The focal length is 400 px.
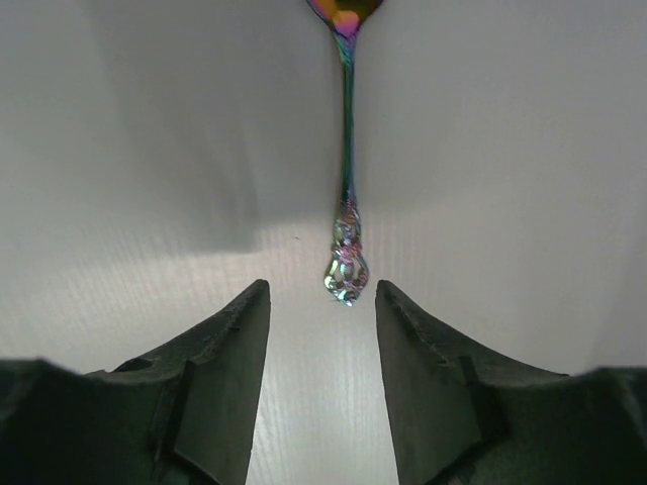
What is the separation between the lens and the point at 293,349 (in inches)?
7.51

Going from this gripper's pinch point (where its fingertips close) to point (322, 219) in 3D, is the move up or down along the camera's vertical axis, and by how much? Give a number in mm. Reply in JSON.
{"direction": "up", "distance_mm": 26}

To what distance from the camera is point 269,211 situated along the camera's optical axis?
0.158 m

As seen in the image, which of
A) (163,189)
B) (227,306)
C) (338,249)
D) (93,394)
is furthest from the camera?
(338,249)

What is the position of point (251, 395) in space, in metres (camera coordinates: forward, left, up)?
(0.112, 0.022, -0.044)

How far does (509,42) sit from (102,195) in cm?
16.3

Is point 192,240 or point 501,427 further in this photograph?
point 192,240

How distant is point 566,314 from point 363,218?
5.88 inches

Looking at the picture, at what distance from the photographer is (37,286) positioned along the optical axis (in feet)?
0.485

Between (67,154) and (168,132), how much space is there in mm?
34

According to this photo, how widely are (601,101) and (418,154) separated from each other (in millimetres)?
89

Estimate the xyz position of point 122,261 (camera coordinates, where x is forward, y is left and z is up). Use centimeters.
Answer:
(15.2, 7.9, -0.7)

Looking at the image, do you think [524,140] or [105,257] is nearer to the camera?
[105,257]

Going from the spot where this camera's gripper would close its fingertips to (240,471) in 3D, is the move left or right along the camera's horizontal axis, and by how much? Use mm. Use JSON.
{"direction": "left", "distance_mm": 20}

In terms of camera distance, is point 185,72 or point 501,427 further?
point 185,72

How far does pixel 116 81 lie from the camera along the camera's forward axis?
0.126 meters

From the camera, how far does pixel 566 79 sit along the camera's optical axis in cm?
16.5

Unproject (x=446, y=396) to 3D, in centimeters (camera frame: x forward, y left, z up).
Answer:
(6.7, -2.0, -2.6)

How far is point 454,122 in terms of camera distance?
161 mm

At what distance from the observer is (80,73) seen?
12.3 cm

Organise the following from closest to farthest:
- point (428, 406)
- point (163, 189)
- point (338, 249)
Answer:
point (428, 406), point (163, 189), point (338, 249)

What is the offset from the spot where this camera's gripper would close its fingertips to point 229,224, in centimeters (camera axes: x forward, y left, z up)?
(0.7, 3.6, 2.4)

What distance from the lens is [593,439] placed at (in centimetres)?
3.6

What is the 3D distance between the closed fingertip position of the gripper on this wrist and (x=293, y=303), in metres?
0.035

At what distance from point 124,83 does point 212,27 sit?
0.034m

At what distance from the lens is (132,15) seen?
0.393 ft

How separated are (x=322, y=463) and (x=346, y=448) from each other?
1.7 centimetres
